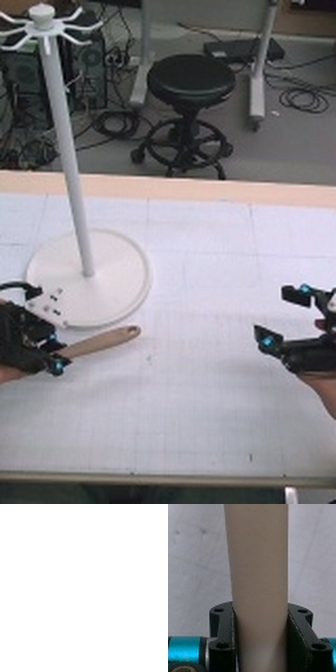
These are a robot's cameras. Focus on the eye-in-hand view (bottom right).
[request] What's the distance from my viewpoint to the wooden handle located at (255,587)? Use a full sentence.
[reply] The camera depth at the wooden handle located at (255,587) is 8.0 centimeters.
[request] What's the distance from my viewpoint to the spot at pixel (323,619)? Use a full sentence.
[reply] The camera depth at the spot at pixel (323,619) is 15.1 centimeters.
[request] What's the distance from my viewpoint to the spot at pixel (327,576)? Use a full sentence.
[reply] The camera depth at the spot at pixel (327,576) is 15.6 centimeters.
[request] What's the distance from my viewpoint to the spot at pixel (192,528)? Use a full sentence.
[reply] The camera depth at the spot at pixel (192,528) is 15.7 centimeters.
